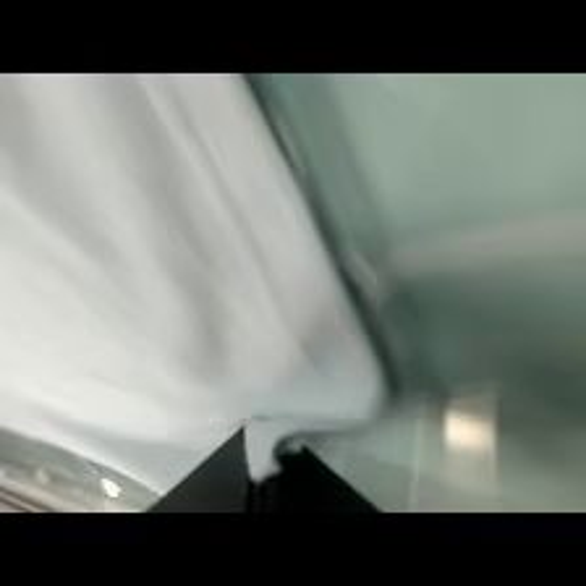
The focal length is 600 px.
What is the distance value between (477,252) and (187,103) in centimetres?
7.1

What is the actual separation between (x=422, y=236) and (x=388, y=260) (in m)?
0.011

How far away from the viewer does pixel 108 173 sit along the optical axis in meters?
0.164

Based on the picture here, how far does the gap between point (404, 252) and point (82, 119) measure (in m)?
0.088

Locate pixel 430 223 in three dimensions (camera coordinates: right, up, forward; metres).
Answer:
(0.037, 0.022, 0.127)

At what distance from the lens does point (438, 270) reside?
135mm

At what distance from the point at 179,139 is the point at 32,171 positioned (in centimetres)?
6.2

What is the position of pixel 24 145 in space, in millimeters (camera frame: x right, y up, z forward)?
(-66, 52, 173)

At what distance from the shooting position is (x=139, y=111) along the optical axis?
0.470 feet

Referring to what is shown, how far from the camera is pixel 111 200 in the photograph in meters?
0.171

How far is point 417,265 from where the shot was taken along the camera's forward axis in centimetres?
13.6

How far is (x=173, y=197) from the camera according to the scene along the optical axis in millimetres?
157

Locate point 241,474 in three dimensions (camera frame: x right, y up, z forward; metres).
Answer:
(-0.003, -0.038, 0.154)

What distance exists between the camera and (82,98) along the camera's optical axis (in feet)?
0.489

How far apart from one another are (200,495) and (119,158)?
0.089 m

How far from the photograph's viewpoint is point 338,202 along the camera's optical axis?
0.441 ft

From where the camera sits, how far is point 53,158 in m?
0.171
